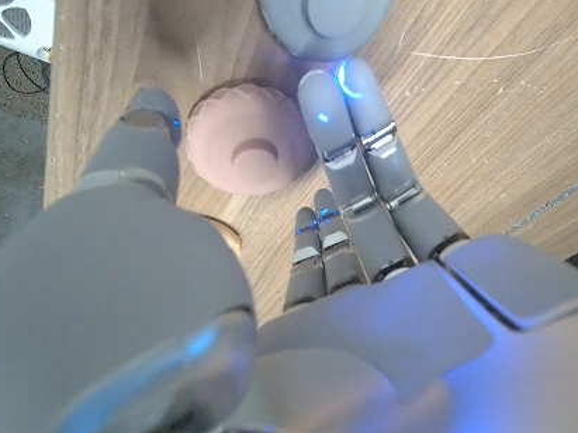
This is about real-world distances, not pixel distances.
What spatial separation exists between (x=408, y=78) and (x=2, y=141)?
4.415ft

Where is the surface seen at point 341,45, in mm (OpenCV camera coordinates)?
(25, -74, 146)

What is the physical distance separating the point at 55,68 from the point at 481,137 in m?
0.27

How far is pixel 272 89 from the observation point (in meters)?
0.18

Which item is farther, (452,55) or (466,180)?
(466,180)

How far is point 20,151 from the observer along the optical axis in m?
1.14

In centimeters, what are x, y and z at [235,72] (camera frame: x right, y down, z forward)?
(-2.7, -7.0, 17.3)

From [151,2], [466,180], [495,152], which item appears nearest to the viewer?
[151,2]

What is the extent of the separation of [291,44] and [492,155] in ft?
0.69

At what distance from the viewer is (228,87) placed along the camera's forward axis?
0.18 metres

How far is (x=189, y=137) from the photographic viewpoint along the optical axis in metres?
0.19

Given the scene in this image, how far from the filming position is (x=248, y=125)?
0.590 feet

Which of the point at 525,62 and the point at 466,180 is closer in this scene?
the point at 525,62

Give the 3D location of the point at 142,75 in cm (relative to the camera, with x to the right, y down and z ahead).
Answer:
(-7.1, -6.5, 17.0)

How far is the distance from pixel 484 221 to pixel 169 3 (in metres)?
0.35

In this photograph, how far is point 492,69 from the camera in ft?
0.61

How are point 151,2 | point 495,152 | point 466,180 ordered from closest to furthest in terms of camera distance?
point 151,2 → point 495,152 → point 466,180

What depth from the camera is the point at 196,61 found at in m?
0.17

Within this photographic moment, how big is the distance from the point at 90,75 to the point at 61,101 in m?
0.02

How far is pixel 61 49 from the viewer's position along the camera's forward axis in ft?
0.52

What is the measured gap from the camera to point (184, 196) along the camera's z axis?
0.791ft

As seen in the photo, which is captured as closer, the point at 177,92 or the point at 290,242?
the point at 177,92

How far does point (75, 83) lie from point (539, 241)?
1.774 feet
